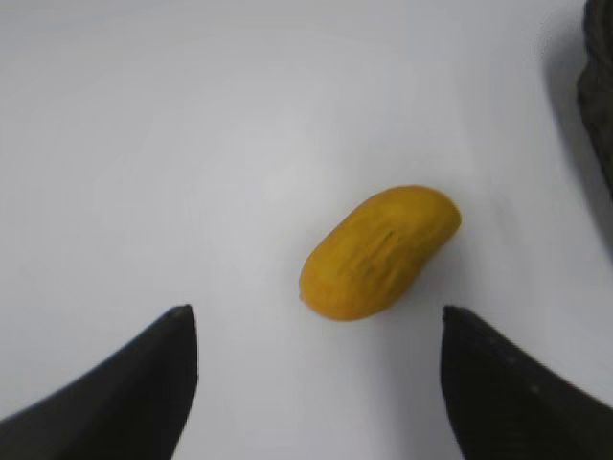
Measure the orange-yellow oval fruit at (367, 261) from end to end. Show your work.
Physical span ≈ 10.6 cm
Opposite edges: (317, 312), (438, 191)
Span in the image = √((438 − 317)² + (312 − 191)²) = 171 px
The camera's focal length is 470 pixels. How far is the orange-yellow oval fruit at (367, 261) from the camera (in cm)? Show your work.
Distance from the camera = focal length × physical span / span in the image = 470 × 10.6 / 171 = 29.1 cm
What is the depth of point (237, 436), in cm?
34.5
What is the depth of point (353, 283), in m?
0.28
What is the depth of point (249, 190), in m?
0.34
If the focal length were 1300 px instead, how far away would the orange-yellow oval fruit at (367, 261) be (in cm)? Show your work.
Distance from the camera = focal length × physical span / span in the image = 1300 × 10.6 / 171 = 80.6 cm
